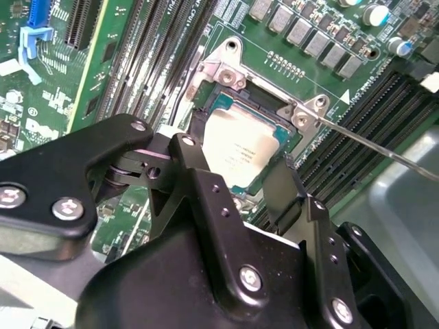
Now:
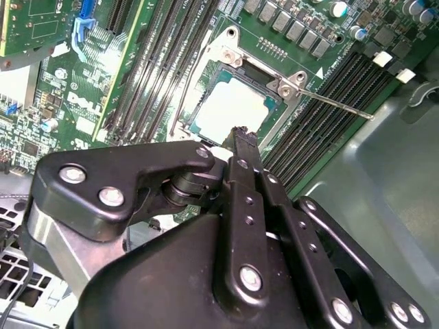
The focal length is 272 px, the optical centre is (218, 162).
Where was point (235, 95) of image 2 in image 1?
[237, 125]
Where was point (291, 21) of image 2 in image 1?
[312, 31]
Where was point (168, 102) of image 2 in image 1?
hidden
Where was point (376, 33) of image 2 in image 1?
[425, 48]
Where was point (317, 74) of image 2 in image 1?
[342, 98]
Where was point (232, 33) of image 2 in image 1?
[232, 46]
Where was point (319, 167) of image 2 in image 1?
[339, 207]
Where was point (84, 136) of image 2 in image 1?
hidden
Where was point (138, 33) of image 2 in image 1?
[105, 48]
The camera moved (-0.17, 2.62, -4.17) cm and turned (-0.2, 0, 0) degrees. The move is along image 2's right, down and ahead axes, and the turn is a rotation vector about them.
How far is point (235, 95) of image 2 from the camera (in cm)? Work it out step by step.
Same point in image 1: (237, 125)
Lens distortion: small
Corrected for the turn = (237, 125) rotated by (0.2, 0, 0) degrees = (237, 124)
Disparity in y = 124 - 95 = 29 px
Pixels from centre = 124 - 162 = -38 px
Depth = (focal length * move down - pixels from centre * move ahead) / disparity = (272 * 2.62 - (-38) * (-4.17)) / 29 = (712.64 - 158.46) / 29 = 554.18 / 29 = 19.1 cm
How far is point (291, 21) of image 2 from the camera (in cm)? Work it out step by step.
Same point in image 1: (312, 31)
Lens distortion: small
Corrected for the turn = (312, 31) rotated by (0.2, 0, 0) degrees = (312, 30)
Disparity in x = 312 - 291 = 21 px
Pixels from centre = 312 - 218 = 94 px
Depth = (focal length * move right - pixels from centre * move ahead) / disparity = (272 * (-0.17) - 94 * (-4.17)) / 21 = (-46.24 - (-391.98)) / 21 = 345.74 / 21 = 16.5 cm
